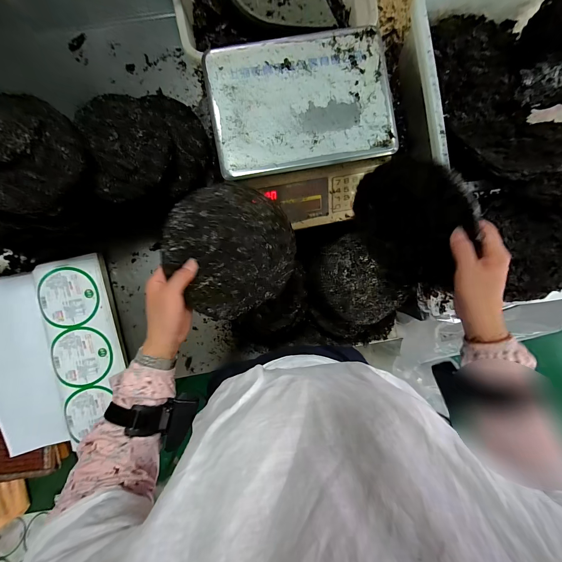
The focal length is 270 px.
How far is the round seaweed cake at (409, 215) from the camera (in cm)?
42.1
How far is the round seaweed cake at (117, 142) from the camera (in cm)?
53.7
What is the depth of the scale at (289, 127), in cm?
52.7
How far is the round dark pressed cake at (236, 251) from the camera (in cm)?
41.6
